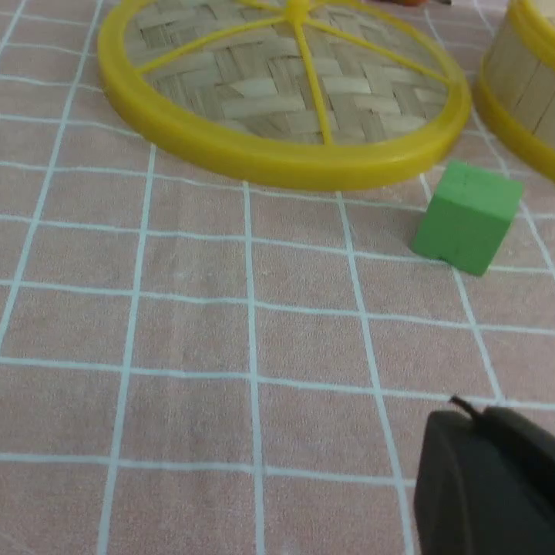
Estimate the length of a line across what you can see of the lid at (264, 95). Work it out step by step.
Real size ~ 21.5 cm
Endpoints: (106, 95), (470, 95)
Size in the image = 470 - 106 = 364 px
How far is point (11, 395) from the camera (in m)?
0.246
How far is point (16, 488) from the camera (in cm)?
22.1
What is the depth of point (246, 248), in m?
0.317
